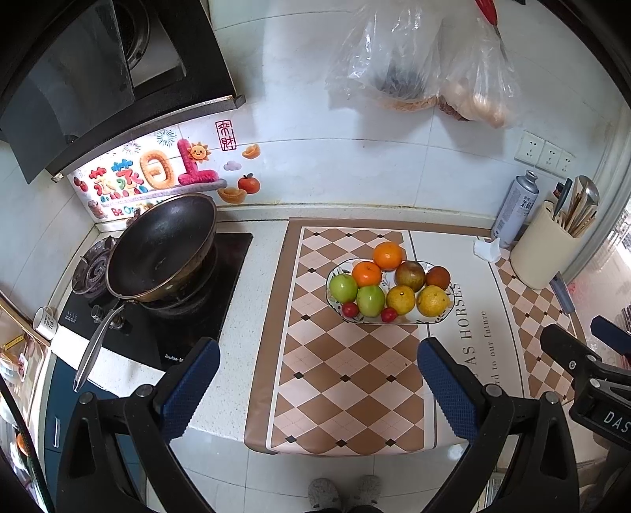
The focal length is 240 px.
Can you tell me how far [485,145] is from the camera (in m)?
0.428

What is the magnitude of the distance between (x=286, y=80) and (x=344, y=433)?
2.180ft

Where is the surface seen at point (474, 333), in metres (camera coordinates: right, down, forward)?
(0.336, 0.139, 0.424)

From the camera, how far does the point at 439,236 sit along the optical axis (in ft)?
1.987

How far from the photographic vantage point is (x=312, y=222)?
2.149ft

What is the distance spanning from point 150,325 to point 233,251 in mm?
287

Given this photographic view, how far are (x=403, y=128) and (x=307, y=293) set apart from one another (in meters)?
0.425

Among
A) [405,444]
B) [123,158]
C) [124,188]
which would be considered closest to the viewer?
[405,444]

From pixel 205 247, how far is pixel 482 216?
735 mm

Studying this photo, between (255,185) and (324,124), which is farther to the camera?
(255,185)

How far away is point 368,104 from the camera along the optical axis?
1.351 ft

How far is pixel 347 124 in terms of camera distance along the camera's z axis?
1.490 ft

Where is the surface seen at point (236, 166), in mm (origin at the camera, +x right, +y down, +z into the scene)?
(-206, -258, 554)

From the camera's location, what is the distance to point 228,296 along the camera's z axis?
1.683 ft

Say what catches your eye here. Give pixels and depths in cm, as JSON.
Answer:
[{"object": "oval patterned plate", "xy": [447, 311], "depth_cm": 43.4}, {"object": "black wok", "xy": [161, 248], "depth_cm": 53.2}]

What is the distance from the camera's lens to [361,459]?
2.755 feet

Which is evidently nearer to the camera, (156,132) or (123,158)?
(156,132)

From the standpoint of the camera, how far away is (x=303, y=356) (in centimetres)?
42.6
